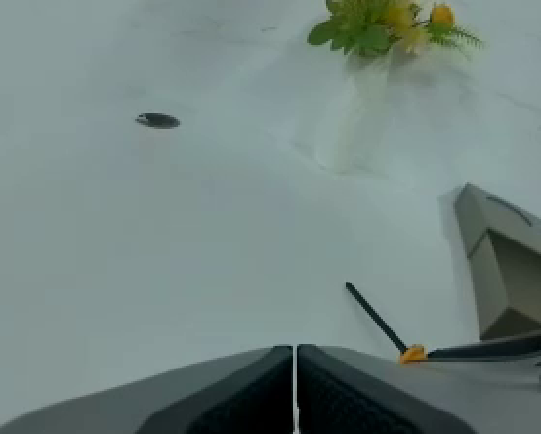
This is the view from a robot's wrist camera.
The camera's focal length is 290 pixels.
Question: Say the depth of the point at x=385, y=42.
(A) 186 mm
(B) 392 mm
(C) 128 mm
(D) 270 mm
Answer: D

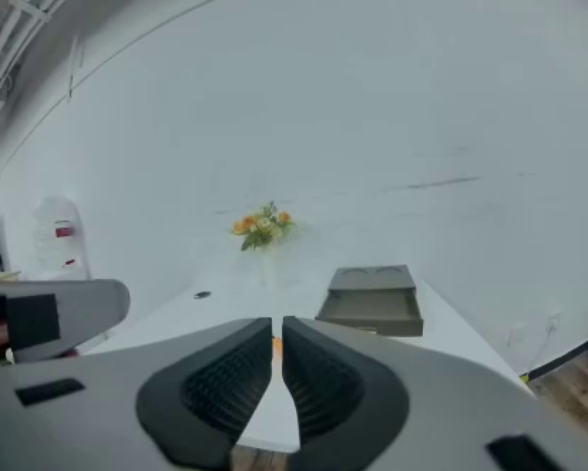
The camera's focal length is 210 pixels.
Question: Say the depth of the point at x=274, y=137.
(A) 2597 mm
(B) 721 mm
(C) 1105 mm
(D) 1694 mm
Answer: B

